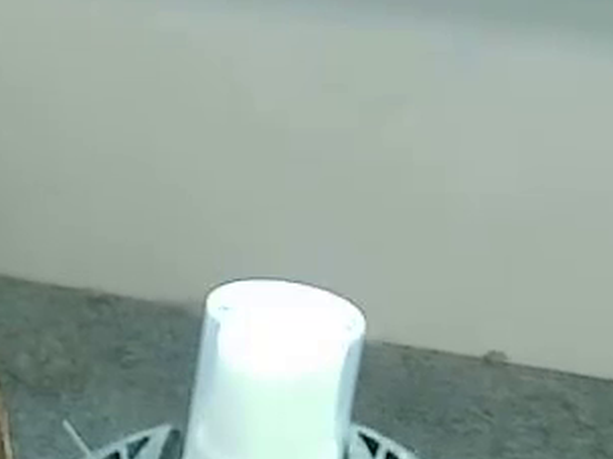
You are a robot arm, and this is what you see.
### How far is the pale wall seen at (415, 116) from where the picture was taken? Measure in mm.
505

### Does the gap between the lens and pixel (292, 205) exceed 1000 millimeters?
no

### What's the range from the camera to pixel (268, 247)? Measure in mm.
568

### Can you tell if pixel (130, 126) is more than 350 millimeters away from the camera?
yes

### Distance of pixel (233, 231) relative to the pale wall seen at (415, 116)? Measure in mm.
138

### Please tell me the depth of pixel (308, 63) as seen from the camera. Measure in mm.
504

